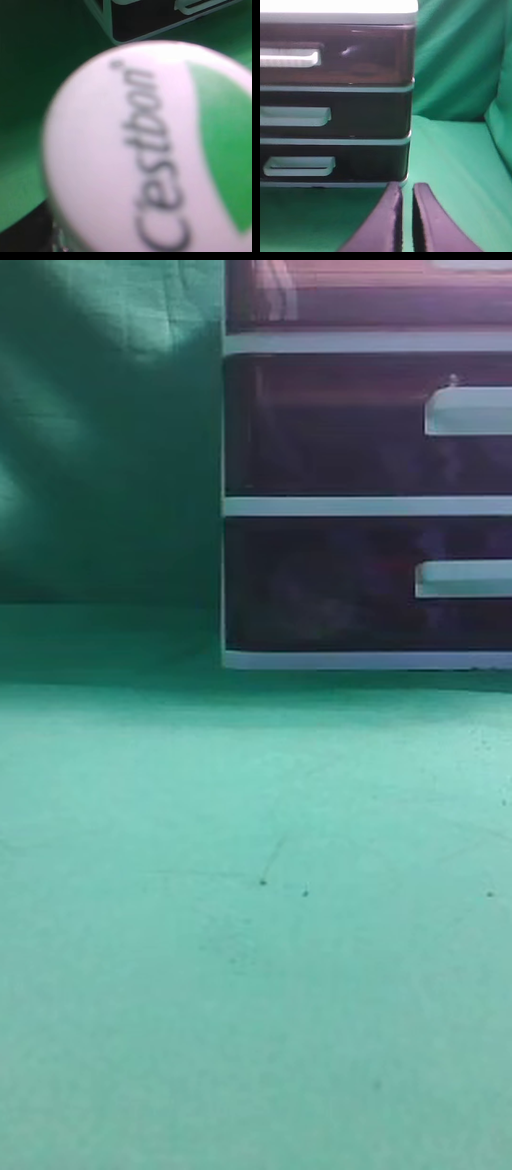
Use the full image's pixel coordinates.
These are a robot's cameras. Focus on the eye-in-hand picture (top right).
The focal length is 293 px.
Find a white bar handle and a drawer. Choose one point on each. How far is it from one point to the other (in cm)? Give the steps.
White bar handle: pixel (272, 57), depth ≈ 35.1 cm
Drawer: pixel (315, 54), depth ≈ 35.7 cm
Difference across the image ≈ 4.9 cm
Depth difference = 35.7 − 35.1 = 0.6 cm
Distance = √(difference across the image² + depth difference²) = √(4.9² + 0.6²) = 4.9 cm
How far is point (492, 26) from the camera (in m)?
0.646
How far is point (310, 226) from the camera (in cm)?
43.5
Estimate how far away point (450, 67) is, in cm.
70.0
